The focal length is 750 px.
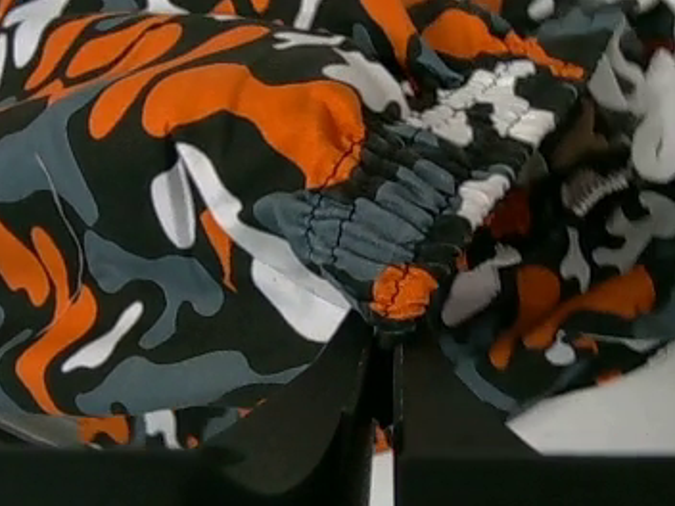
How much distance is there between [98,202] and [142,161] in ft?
0.068

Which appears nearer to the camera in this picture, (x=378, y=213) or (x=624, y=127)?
(x=378, y=213)

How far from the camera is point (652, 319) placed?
23.7 centimetres

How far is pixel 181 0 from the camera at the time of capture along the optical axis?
258mm

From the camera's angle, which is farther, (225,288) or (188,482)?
(225,288)

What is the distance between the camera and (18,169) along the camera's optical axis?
0.203 m

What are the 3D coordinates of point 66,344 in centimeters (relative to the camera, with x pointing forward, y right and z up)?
(20.6, -7.0, -2.4)

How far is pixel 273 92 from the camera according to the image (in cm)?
15.9

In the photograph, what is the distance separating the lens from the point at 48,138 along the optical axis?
0.631 feet

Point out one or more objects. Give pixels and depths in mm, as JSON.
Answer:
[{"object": "elastic waistband", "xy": [382, 209], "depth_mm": 140}]

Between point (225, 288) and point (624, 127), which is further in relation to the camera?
point (624, 127)

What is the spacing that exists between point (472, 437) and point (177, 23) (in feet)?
0.528

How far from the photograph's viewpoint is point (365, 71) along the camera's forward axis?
0.545ft

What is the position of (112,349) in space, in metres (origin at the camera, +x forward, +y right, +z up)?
(0.195, -0.056, -0.024)

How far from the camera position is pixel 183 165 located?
16.7cm

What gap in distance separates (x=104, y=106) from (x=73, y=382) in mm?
70

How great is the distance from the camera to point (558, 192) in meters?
0.236

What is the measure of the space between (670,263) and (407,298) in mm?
150
